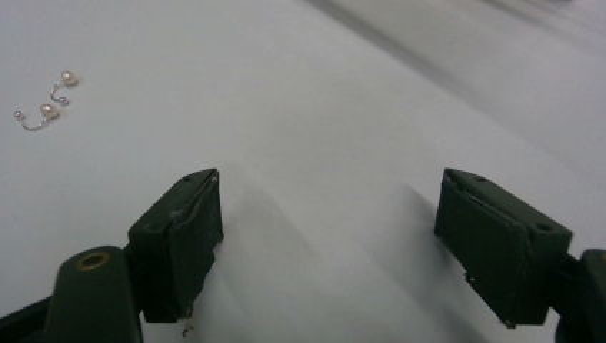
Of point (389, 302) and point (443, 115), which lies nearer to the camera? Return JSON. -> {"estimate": "point (389, 302)"}
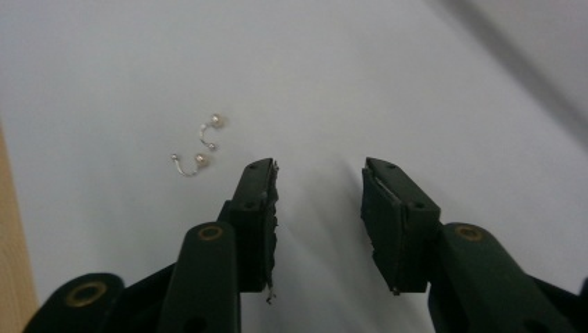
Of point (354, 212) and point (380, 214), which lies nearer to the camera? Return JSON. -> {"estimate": "point (380, 214)"}
